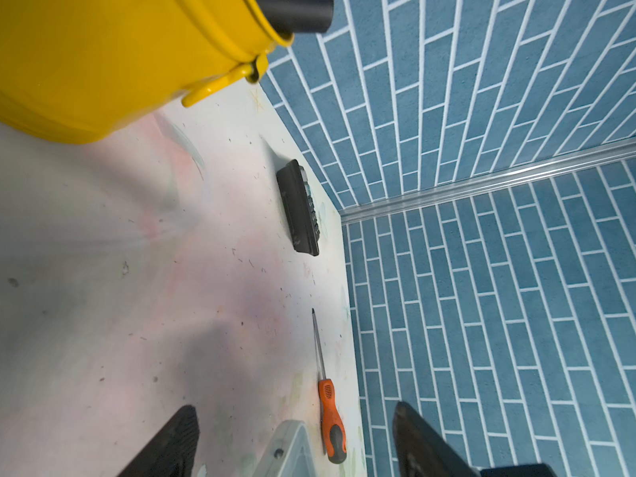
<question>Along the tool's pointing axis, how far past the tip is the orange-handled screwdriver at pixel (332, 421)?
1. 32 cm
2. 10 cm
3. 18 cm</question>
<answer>3. 18 cm</answer>
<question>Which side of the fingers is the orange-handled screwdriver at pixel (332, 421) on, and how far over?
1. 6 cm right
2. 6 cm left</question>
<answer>1. 6 cm right</answer>
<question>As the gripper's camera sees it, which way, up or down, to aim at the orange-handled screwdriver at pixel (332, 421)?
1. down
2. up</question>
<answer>1. down</answer>
